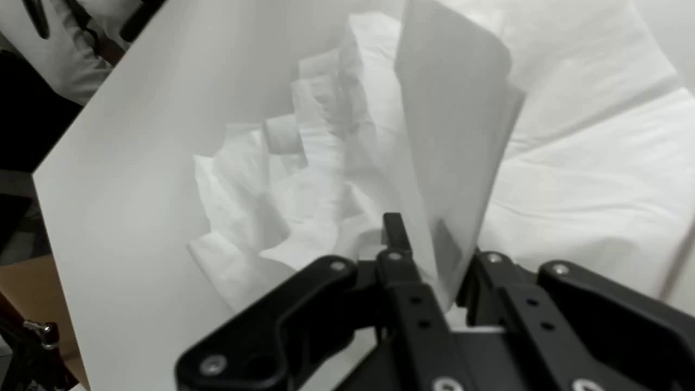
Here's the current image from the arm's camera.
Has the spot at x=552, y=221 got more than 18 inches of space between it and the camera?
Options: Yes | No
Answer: No
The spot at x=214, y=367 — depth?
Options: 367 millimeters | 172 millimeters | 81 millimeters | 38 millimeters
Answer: 81 millimeters
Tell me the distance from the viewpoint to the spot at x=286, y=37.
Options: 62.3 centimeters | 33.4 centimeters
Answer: 33.4 centimeters
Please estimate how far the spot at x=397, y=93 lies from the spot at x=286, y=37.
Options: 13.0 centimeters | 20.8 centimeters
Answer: 13.0 centimeters
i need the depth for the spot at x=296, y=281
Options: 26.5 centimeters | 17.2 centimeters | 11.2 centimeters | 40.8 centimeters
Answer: 11.2 centimeters
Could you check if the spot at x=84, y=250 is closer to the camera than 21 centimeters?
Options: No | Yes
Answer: No
